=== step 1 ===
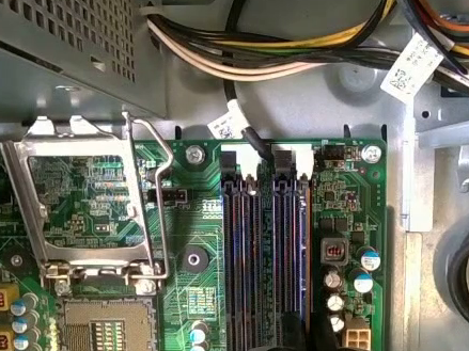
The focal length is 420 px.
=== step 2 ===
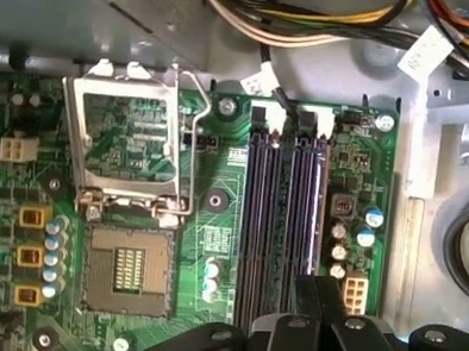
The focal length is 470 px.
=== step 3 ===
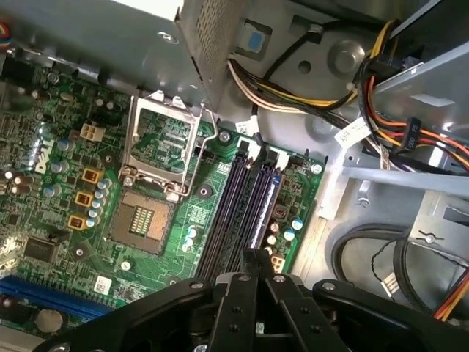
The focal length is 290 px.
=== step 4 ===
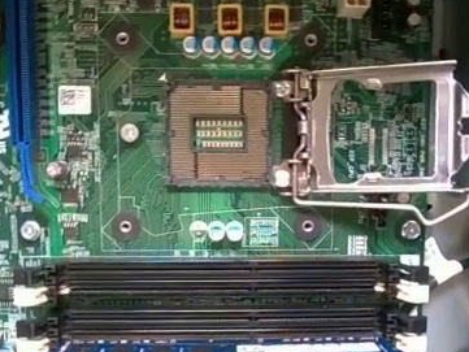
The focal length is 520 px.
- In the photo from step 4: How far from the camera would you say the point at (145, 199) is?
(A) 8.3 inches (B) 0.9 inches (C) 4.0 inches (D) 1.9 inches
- (A) 8.3 inches
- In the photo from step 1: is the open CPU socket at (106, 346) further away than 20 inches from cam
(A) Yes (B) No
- (B) No
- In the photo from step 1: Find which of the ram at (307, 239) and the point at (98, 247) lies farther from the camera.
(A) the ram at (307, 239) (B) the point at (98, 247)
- (B) the point at (98, 247)
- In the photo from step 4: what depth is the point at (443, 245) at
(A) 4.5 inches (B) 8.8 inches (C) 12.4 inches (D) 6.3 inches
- (B) 8.8 inches
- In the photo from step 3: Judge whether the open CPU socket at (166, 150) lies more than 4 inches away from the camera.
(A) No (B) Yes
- (B) Yes
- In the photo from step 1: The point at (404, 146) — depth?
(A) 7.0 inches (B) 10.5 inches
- (A) 7.0 inches
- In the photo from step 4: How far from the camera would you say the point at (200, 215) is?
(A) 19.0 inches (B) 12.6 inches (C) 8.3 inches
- (C) 8.3 inches
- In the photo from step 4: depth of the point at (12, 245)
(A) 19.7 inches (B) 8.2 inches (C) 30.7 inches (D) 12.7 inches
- (B) 8.2 inches
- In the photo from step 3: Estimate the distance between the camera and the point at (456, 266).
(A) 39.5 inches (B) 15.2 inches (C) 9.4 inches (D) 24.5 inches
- (C) 9.4 inches
